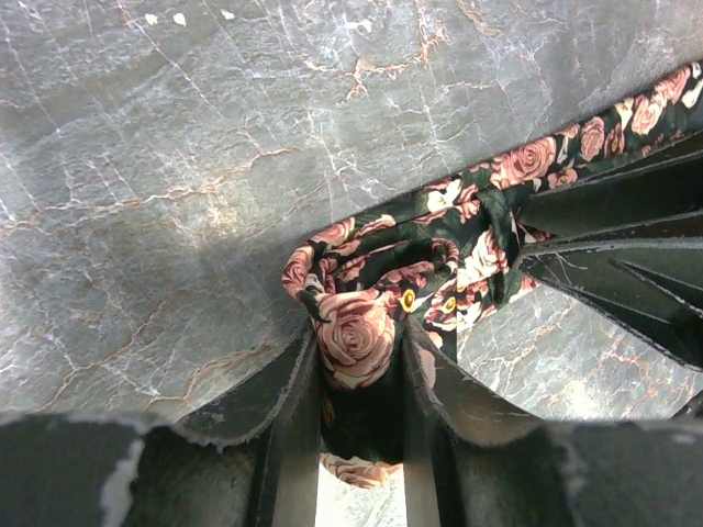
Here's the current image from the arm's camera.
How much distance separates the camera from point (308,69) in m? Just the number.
0.149

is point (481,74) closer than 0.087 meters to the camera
no

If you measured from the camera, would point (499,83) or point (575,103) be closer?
point (499,83)

